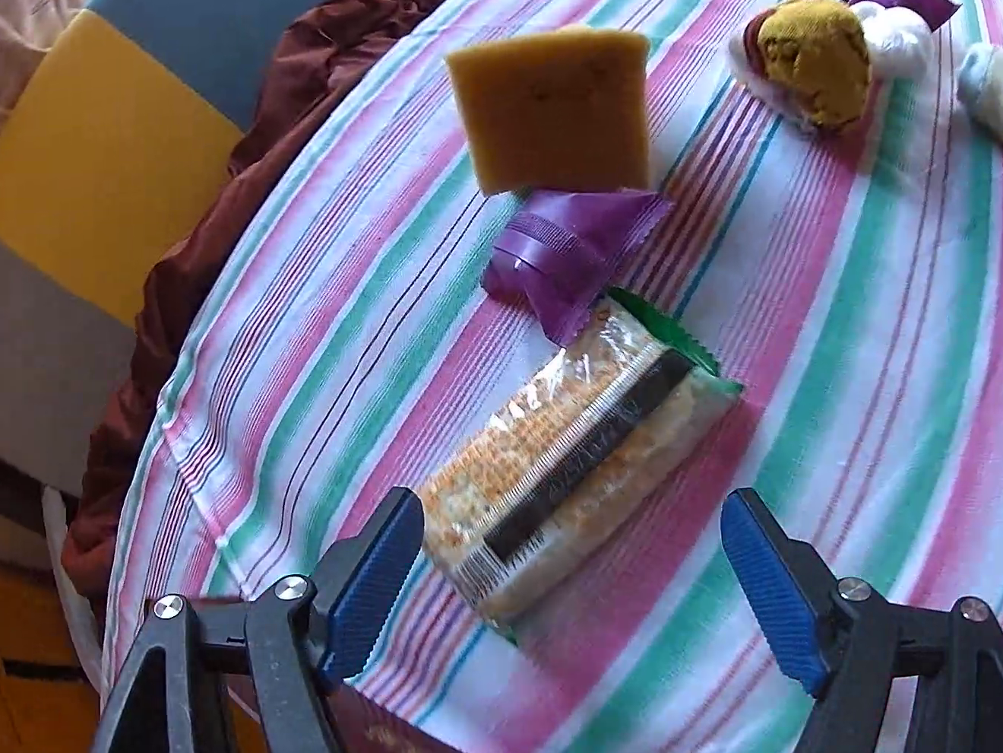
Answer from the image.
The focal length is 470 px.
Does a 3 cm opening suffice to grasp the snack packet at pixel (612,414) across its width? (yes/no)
no

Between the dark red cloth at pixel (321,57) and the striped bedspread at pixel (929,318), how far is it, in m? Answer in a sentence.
The striped bedspread at pixel (929,318) and the dark red cloth at pixel (321,57) sit about 0.518 m from each other.

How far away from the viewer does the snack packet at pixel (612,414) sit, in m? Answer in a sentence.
Looking through the camera, the snack packet at pixel (612,414) is about 0.127 m away.

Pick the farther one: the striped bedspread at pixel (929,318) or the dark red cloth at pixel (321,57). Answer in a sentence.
Between the dark red cloth at pixel (321,57) and the striped bedspread at pixel (929,318), the one that lies farther from the camera is the dark red cloth.

